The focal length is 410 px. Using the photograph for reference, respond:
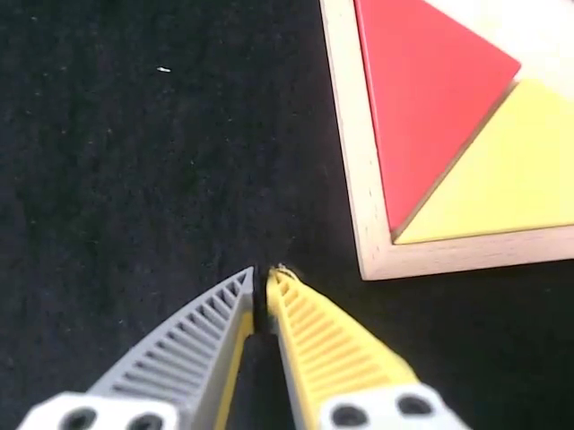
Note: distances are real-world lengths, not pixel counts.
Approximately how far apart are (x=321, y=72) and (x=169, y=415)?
0.114 m

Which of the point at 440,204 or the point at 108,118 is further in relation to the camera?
the point at 108,118

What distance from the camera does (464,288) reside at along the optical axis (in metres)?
0.128

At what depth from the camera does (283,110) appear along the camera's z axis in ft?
0.460

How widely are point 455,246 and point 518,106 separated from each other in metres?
0.048

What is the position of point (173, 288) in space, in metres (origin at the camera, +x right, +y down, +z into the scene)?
(-0.035, 0.027, 0.137)

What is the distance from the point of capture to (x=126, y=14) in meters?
0.150

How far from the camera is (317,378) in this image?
84mm

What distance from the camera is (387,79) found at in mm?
131

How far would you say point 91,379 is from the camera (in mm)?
136

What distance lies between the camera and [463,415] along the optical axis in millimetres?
124

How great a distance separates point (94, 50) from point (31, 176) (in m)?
0.051

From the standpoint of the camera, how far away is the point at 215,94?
0.470ft

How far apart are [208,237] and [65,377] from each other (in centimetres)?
6.7

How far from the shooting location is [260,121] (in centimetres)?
14.1

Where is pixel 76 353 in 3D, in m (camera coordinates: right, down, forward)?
(-0.067, 0.048, 0.138)

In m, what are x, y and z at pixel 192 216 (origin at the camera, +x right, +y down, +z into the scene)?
(-0.029, 0.002, 0.139)

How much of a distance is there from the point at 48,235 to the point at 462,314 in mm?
140
